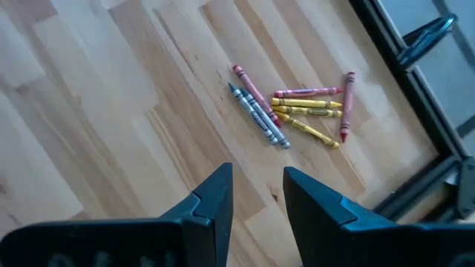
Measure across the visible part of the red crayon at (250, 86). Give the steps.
Physical size ≈ 8.9 cm
Opposite edges: (234, 65), (280, 125)
Apparent size = sqrt((280 - 234)^2 + (125 - 65)^2) = 76 px
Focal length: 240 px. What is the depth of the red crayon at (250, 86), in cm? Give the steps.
Depth = focal length * physical size / apparent size = 240 * 8.9 / 76 = 28.1 cm
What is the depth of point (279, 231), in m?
0.29
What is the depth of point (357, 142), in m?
0.31
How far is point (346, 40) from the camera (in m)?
0.32
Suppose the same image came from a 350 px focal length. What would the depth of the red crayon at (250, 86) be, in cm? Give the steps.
Depth = focal length * physical size / apparent size = 350 * 8.9 / 76 = 41.0 cm
